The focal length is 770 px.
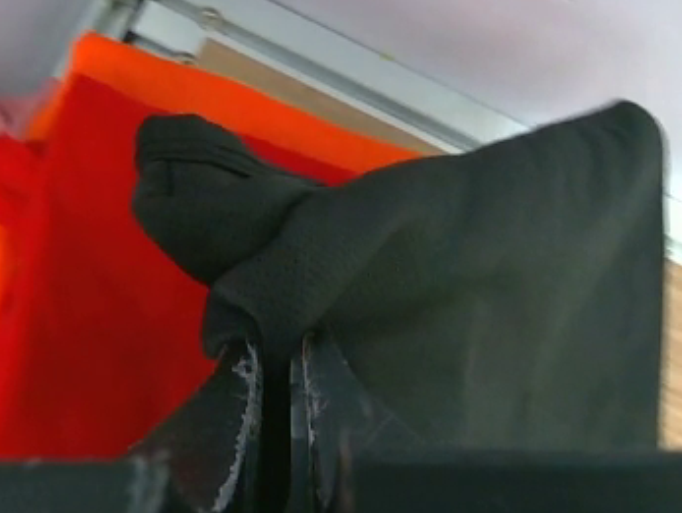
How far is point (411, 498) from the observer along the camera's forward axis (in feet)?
0.110

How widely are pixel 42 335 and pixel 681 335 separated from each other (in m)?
0.338

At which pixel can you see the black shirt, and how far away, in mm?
(458, 276), 179 mm

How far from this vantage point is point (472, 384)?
19.2 centimetres

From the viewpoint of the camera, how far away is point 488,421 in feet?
0.660

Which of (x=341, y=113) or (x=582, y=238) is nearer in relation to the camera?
(x=582, y=238)

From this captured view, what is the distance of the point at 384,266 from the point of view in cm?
16.2

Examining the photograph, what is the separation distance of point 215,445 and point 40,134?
220mm

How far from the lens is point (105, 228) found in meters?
0.257

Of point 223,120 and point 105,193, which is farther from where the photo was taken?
point 223,120

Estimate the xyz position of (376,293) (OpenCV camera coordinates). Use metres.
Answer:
(0.007, 0.008, 0.163)

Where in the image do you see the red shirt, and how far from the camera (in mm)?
(73,323), 245 mm

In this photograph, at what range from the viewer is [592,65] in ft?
1.169

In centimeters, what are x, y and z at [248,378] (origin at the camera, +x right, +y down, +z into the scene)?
(-1.3, 1.7, 10.8)

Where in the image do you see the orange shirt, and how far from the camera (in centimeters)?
(164,77), 30.8 centimeters

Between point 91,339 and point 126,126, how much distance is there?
0.080 m

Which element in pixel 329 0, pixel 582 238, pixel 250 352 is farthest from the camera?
pixel 329 0

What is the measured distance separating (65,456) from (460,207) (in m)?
0.144

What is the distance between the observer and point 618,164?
0.726 feet

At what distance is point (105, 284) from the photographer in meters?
0.253
